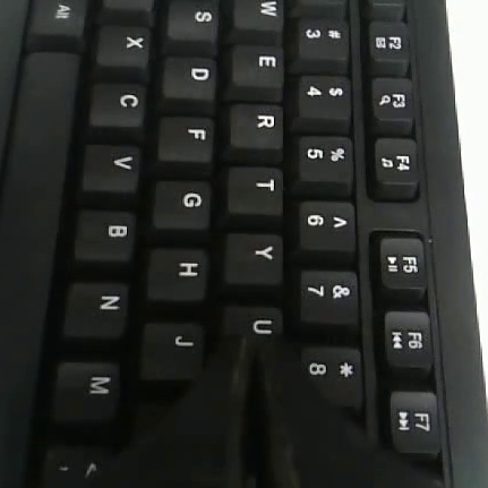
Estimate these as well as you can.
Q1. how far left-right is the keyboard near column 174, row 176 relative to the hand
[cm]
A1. left: 2.0 cm

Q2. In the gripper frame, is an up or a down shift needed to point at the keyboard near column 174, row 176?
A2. up

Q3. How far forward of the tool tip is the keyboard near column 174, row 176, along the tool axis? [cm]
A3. about 4.6 cm

